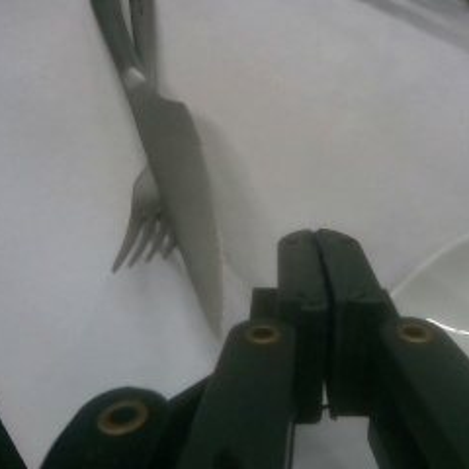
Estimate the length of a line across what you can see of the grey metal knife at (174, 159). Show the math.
True size ≈ 1.8 cm
Opposite edges: (151, 168), (199, 151)
Apparent size = √((199 − 151)² + (168 − 151)²) = 51 px
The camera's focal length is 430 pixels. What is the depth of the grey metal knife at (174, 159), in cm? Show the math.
Distance = focal length × true size / apparent size = 430 × 1.8 / 51 = 15.2 cm
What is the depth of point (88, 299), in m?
0.150
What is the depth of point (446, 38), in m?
0.185
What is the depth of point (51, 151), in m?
0.186
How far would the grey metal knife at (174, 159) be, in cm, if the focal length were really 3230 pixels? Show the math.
Distance = focal length × true size / apparent size = 3230 × 1.8 / 51 = 114.0 cm
